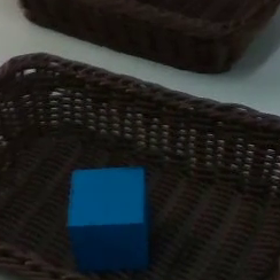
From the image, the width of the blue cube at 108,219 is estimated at 0.051m.
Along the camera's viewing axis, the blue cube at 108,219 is 0.444m out.
